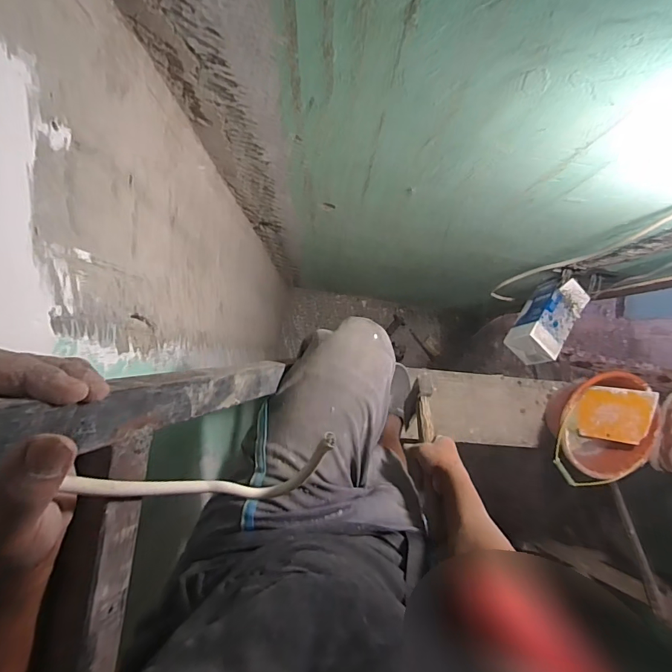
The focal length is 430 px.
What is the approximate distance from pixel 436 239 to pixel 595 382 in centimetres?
64.3

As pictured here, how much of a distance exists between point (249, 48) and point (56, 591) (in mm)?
506

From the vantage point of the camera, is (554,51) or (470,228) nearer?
(554,51)

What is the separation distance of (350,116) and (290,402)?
0.38 m

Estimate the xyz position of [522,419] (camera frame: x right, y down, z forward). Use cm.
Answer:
(61.7, 27.1, 133.8)

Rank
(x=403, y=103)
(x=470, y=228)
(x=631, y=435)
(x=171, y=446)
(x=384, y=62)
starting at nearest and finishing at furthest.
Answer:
(x=384, y=62)
(x=403, y=103)
(x=171, y=446)
(x=470, y=228)
(x=631, y=435)

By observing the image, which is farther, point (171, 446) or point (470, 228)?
point (470, 228)

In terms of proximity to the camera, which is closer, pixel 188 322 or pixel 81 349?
pixel 81 349

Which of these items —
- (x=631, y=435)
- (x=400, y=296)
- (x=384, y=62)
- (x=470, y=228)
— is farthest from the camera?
(x=400, y=296)

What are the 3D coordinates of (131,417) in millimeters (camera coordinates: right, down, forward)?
(-135, 55, 303)

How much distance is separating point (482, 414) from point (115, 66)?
124.8 centimetres

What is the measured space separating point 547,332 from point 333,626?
99.6cm

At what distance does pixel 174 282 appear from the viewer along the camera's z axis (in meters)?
0.69

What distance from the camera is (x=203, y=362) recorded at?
91.5cm

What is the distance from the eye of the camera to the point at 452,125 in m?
0.53

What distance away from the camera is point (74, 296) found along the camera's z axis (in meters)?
0.43

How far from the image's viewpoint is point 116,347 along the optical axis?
528 millimetres

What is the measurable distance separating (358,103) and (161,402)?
416mm

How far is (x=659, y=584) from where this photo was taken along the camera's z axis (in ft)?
4.94

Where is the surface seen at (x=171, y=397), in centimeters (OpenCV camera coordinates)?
(-12.4, 4.8, 34.4)

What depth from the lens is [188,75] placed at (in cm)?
53.5

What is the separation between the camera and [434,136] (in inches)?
22.11

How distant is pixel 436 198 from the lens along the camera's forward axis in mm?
794
